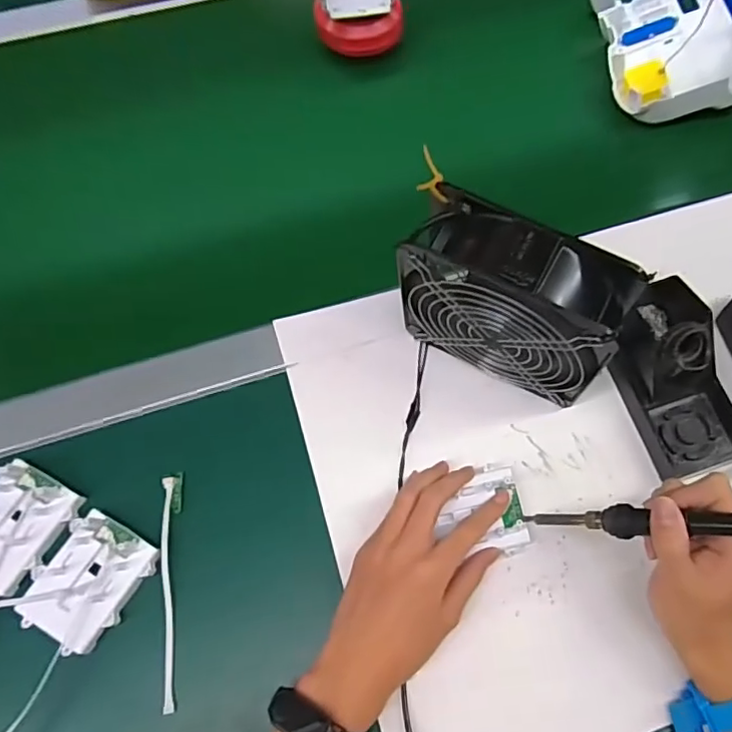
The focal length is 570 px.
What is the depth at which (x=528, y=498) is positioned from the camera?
428mm

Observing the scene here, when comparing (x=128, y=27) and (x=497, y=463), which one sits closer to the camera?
(x=497, y=463)

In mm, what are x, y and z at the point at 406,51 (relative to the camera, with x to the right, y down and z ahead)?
(55, -364, 688)

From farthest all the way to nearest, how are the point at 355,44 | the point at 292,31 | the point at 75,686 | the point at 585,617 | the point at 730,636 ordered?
the point at 292,31, the point at 355,44, the point at 75,686, the point at 585,617, the point at 730,636

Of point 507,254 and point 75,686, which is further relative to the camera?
point 75,686

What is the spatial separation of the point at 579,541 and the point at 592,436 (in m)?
0.086

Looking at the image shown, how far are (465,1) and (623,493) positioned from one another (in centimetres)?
58.8

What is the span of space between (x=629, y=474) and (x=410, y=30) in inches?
21.92

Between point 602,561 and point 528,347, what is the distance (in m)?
0.171

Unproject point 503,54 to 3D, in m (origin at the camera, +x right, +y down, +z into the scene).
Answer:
(0.176, -0.381, 0.706)

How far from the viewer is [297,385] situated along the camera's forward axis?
19.13 inches

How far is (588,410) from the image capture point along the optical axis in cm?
45.1

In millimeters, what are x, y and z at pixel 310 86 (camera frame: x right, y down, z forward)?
(-54, -315, 687)

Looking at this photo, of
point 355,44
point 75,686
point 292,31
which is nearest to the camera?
point 75,686

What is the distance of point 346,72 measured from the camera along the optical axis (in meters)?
0.684

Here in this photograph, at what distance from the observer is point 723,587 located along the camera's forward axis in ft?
1.020

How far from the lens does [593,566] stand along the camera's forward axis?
399 mm

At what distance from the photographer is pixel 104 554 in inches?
17.47

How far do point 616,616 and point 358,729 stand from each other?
0.192m

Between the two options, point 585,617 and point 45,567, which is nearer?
point 585,617

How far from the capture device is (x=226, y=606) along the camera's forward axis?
17.88 inches

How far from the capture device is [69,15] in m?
0.671

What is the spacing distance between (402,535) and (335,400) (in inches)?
5.45
